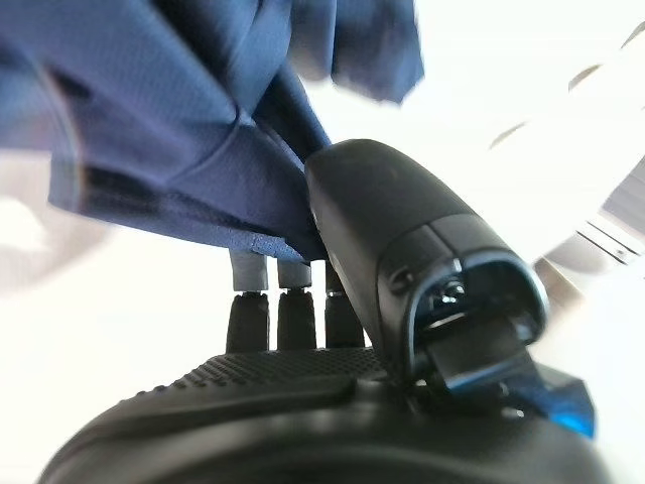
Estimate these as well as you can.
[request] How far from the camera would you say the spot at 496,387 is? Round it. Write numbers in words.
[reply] Five centimetres.
